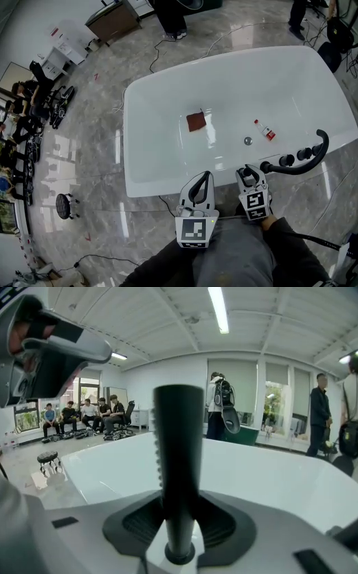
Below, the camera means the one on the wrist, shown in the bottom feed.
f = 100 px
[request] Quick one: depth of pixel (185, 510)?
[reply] roughly 7.4 cm
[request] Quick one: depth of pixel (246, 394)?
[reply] roughly 276.4 cm
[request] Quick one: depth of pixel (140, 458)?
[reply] roughly 39.3 cm
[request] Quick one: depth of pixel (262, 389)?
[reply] roughly 243.5 cm
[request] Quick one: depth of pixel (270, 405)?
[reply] roughly 244.4 cm
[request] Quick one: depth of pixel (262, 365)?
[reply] roughly 229.9 cm
